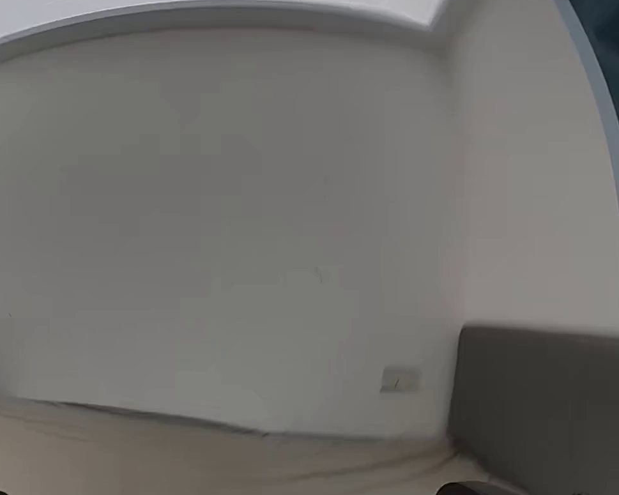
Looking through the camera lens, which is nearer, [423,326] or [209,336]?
[209,336]

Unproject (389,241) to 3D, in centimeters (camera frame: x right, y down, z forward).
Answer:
(34.6, -3.1, 157.7)

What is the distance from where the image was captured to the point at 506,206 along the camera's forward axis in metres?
1.333

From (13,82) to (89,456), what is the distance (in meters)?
1.895

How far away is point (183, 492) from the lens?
0.732 m

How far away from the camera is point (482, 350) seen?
1.258m

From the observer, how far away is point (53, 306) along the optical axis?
4.124 feet

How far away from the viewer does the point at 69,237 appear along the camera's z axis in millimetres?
1321

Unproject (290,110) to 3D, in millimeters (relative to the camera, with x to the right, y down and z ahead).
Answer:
(-63, -622, 1600)

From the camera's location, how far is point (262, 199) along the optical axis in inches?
59.10

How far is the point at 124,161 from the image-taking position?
142.1 cm

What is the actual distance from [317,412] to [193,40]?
181.8 centimetres

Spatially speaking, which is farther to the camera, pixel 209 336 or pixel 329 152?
pixel 329 152

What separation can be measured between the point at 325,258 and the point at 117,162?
98.1cm

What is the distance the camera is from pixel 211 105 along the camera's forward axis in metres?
1.537

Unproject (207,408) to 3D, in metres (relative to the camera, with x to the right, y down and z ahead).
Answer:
(-0.396, 0.644, 1.315)

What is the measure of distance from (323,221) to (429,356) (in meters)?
0.743

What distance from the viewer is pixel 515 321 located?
3.984ft

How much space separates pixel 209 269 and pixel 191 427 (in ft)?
2.093

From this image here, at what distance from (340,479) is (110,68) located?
1992 mm
